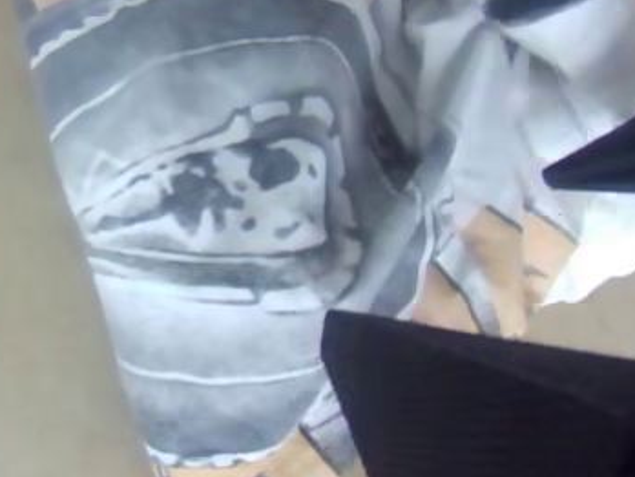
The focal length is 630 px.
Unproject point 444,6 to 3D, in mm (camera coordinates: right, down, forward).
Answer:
(48, -79, 211)

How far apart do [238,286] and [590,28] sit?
0.603ft

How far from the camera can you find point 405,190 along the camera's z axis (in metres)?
0.19

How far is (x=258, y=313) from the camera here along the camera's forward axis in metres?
0.17

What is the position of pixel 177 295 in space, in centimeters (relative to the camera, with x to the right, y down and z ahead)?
(-3.6, 1.5, 16.0)

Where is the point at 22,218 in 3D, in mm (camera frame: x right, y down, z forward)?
(-90, -5, 179)

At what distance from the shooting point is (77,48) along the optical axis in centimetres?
15.5

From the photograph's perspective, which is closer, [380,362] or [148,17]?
[380,362]

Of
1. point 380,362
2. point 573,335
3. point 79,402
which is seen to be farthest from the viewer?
point 573,335

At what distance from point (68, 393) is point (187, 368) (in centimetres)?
4.4

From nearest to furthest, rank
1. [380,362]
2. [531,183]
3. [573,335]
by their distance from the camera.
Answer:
[380,362]
[531,183]
[573,335]

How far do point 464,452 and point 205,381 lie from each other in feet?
0.34

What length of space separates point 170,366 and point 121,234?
3.8 cm

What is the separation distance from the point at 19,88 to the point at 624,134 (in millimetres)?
192

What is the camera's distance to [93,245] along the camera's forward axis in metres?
0.16

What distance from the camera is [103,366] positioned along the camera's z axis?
187 millimetres

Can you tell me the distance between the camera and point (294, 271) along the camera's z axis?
0.17 meters

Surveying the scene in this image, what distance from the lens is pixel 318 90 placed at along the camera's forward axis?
0.18 meters

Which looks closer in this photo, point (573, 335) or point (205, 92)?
point (205, 92)

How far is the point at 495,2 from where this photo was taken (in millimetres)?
227

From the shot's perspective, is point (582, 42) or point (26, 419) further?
point (582, 42)

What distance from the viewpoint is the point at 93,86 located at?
0.509ft

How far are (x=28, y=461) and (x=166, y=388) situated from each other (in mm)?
51
